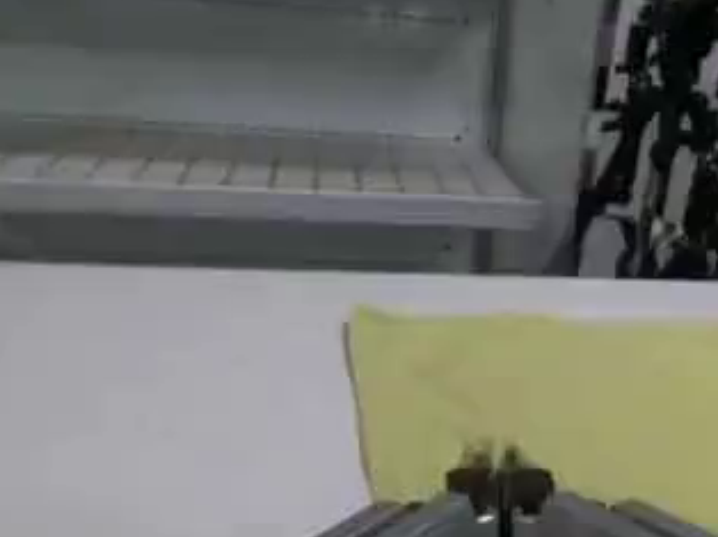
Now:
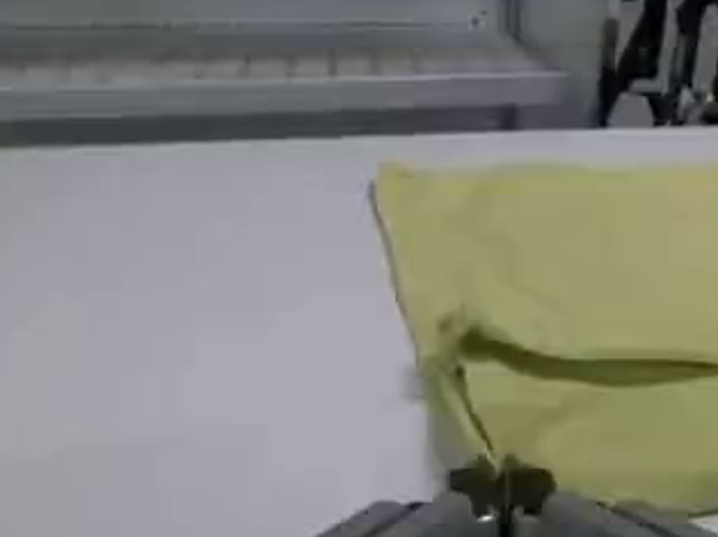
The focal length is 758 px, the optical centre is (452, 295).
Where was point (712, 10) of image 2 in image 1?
[684, 150]
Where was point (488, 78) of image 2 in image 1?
[466, 201]
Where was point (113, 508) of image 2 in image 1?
out of view
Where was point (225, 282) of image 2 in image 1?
[190, 436]
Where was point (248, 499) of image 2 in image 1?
out of view
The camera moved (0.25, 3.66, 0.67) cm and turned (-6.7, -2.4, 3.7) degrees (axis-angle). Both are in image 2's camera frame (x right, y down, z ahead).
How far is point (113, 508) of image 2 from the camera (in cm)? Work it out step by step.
In image 1: out of view, so can't triangulate
Depth: about 22.1 cm
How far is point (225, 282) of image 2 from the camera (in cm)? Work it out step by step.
In image 1: (190, 436)
Lens distortion: small
With the camera's turn undone = (190, 436) rotated by (6.7, 2.4, -3.7) degrees = (235, 360)
Disparity in y = 360 - 282 = 78 px
Pixels from centre = 360 - 295 = 65 px
Depth = (focal length * move down - pixels from centre * move ahead) / disparity = (758 * 3.66 - 65 * 0.67) / 78 = (2774.28 - 43.55) / 78 = 2730.73 / 78 = 35.0 cm
